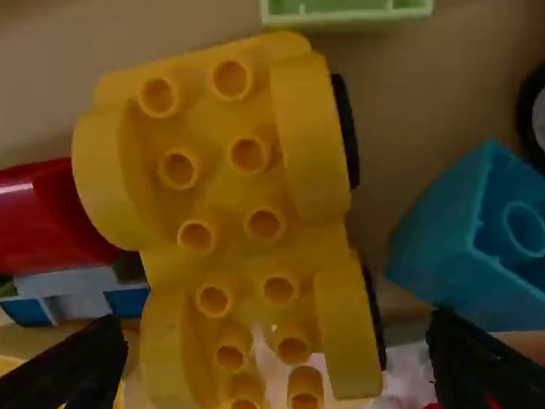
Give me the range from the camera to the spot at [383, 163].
about 102 millimeters
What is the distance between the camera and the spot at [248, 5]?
about 94 millimeters
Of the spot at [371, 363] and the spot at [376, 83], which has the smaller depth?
the spot at [371, 363]
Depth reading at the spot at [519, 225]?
about 85 millimeters
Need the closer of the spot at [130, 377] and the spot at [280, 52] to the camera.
the spot at [280, 52]
